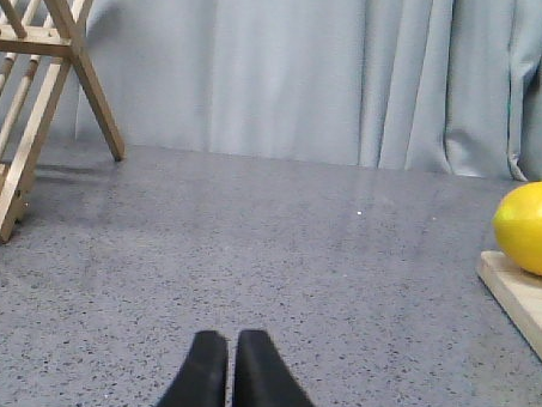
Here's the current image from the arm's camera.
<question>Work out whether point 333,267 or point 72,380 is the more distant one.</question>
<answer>point 333,267</answer>
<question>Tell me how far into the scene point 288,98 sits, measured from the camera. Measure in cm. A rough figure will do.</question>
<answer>75</answer>
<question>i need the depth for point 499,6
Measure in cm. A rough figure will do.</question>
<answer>68</answer>
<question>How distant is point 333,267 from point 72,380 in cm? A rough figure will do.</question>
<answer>22</answer>
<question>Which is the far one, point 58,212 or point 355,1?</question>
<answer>point 355,1</answer>
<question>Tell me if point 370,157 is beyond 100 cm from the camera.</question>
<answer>no</answer>
